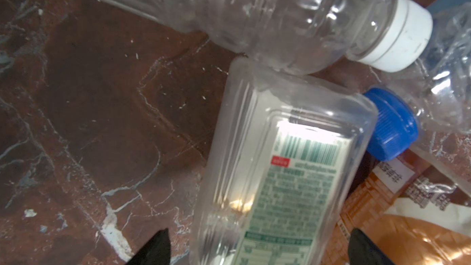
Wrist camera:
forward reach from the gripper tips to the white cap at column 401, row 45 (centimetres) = 4
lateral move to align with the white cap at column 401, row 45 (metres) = right: 0.06
